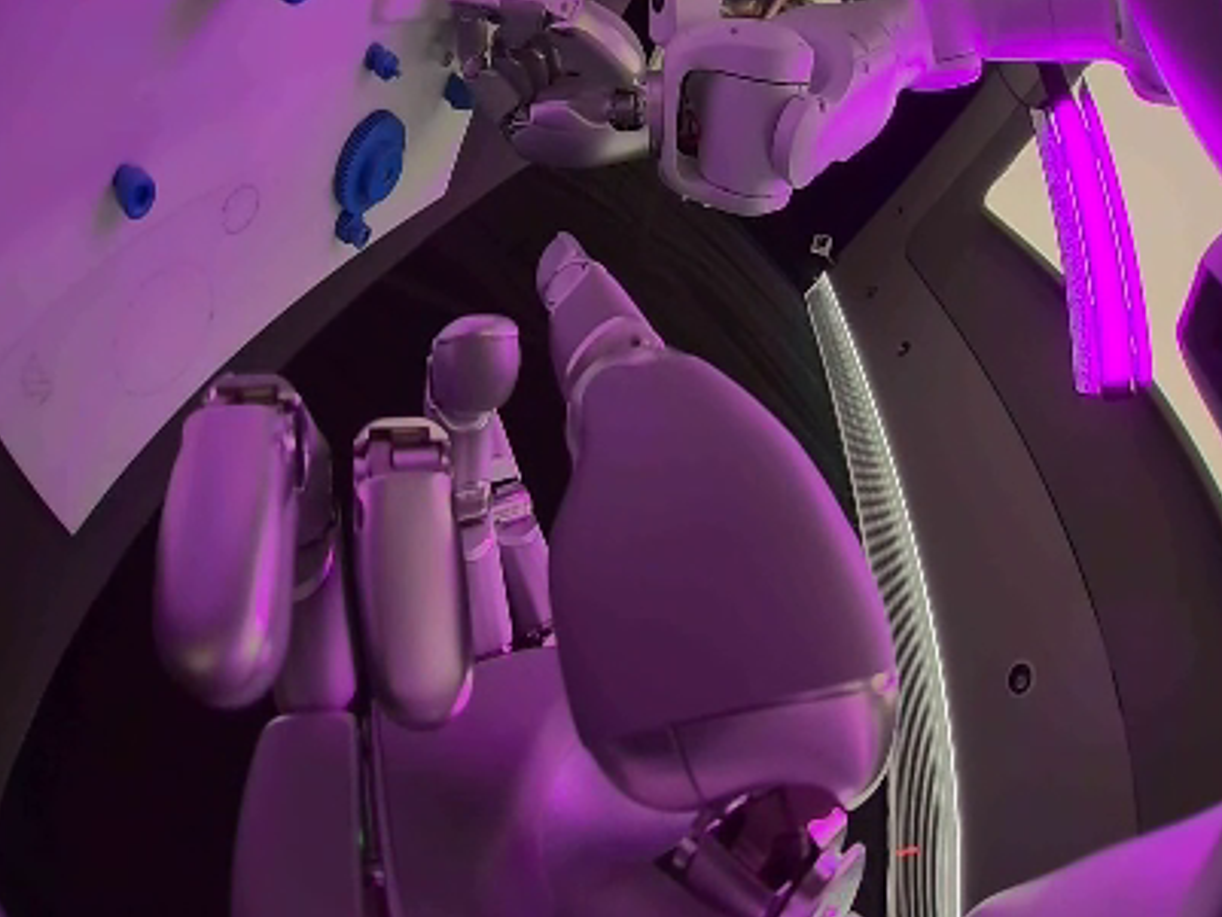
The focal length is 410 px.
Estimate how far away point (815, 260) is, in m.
2.447
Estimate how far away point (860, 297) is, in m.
2.101
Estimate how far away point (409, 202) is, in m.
0.339
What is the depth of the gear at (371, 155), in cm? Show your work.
Real span ≈ 5.4 cm
Edge pixels: (362, 210), (378, 114)
Span in pixels = √((378 - 362)² + (210 - 114)²) = 97 px
Distance from the camera = focal length · real span / span in pixels = 410 · 5.4 / 97 = 22.8 cm
